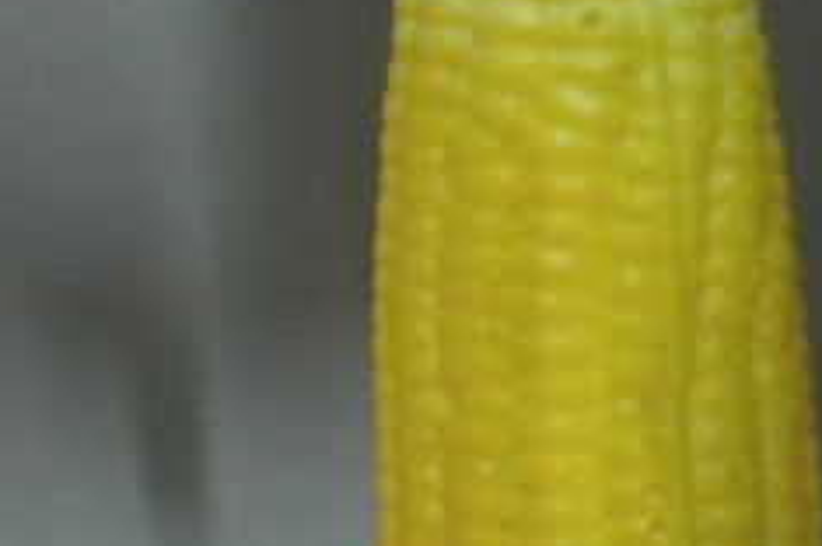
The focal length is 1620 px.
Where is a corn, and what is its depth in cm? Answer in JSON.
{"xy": [603, 505], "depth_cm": 16.0}
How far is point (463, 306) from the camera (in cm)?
16.3
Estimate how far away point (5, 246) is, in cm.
20.5
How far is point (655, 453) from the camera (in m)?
0.159
